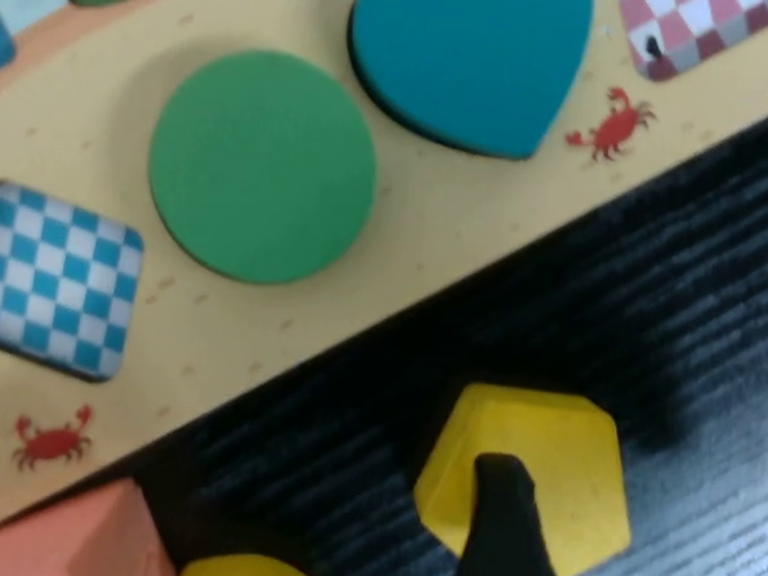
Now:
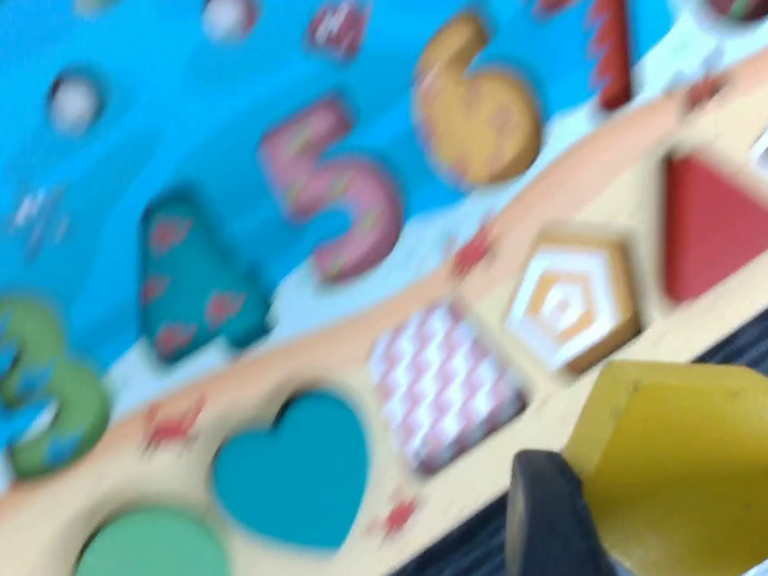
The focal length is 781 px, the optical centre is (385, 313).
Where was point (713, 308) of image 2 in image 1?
out of view
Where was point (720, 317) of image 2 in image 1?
out of view
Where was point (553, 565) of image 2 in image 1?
on the gripper
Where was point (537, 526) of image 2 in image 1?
on the gripper
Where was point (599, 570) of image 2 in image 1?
on the gripper
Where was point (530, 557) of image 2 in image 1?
on the gripper
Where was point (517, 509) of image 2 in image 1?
on the gripper
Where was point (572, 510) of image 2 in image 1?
on the gripper
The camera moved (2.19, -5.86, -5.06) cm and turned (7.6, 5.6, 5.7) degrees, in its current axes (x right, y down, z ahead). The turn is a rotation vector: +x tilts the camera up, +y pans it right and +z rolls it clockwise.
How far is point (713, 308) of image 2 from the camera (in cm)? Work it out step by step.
Match in image 1: out of view, so can't triangulate
Depth ≈ 26.3 cm
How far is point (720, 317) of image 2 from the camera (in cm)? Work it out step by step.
Match in image 1: out of view, so can't triangulate
Depth ≈ 26.3 cm
